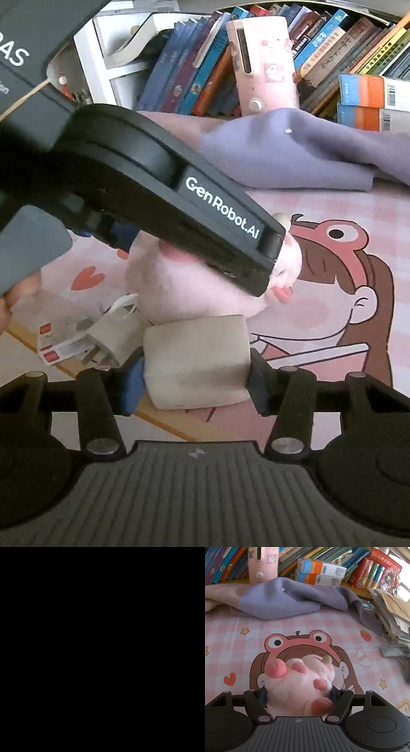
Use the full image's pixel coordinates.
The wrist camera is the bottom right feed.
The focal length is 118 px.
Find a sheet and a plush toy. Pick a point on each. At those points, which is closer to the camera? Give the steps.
Sheet: pixel (220, 641), depth ≈ 20.9 cm
Plush toy: pixel (299, 682), depth ≈ 11.0 cm
Depths: 11.0 < 20.9
Closer: plush toy
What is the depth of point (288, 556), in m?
0.27
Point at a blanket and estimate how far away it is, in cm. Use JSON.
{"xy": [279, 599], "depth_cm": 22.8}
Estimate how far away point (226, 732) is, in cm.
4.1
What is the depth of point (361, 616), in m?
0.29
